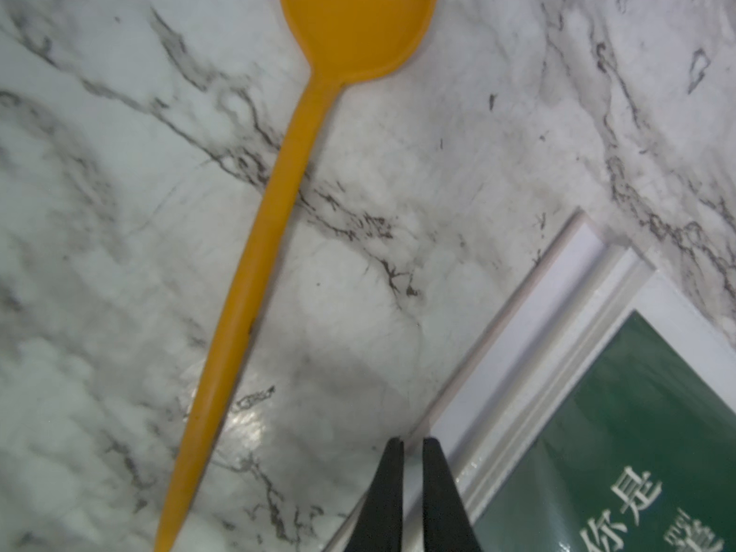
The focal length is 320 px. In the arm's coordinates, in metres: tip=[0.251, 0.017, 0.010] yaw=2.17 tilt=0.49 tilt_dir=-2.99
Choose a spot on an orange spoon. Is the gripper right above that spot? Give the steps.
Orange spoon: at (264, 231)
Going straight down, the gripper lands at: (407, 449)
Error right in the image ~ -0.038 m
Error up in the image ~ 0.061 m
Image right, in the arm's axes = (cos(yaw), sin(yaw)) = (cos(2.17), sin(2.17)) = (-0.564, 0.826)
Image up, in the arm's axes = (-sin(yaw), cos(yaw)) = (-0.826, -0.564)
Move = error right * image right + error up * image up = -0.038 * (-0.564, 0.826) + 0.061 * (-0.826, -0.564) = (-0.029, -0.066) m
Goal = tip + move = (0.251, 0.017) + (-0.029, -0.066) = (0.222, -0.049) m
Length of the move = sqrt((-0.029)**2 + (-0.066)**2) = 0.072 m
Lined up (within 0.02 m)? 0.072 >= 0.02, so no
